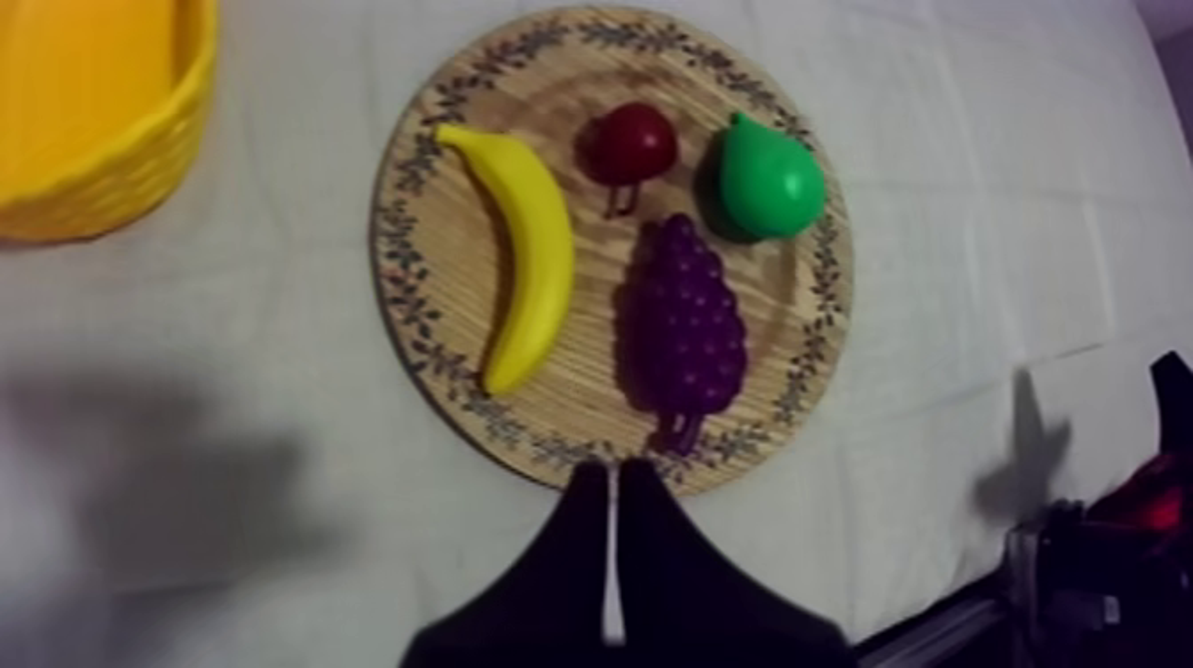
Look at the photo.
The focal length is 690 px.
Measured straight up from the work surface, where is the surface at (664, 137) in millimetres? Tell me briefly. It's 47 millimetres up.
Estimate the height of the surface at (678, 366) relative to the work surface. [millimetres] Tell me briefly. Its height is 49 millimetres.
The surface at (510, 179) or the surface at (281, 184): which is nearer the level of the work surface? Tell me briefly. The surface at (281, 184) is lower.
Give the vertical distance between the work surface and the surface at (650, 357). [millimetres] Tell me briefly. Its height is 34 millimetres.
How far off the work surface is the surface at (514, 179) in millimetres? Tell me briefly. It's 33 millimetres up.
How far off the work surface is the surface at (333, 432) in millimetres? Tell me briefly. Its height is 0 millimetres.
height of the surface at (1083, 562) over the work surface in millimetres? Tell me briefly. It's 77 millimetres up.
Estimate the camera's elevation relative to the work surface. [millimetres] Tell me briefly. The camera is at 388 millimetres.
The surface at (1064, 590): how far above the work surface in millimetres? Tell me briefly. It's 58 millimetres up.
